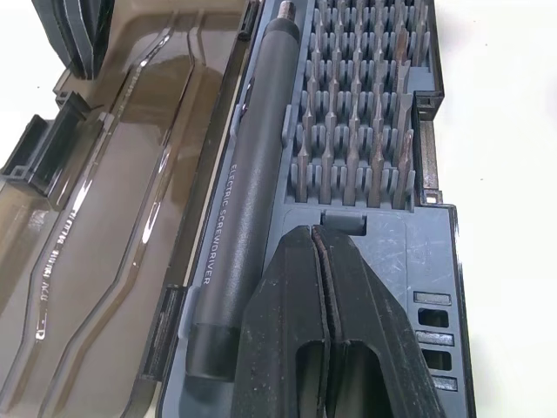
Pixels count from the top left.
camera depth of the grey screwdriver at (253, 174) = 4 in
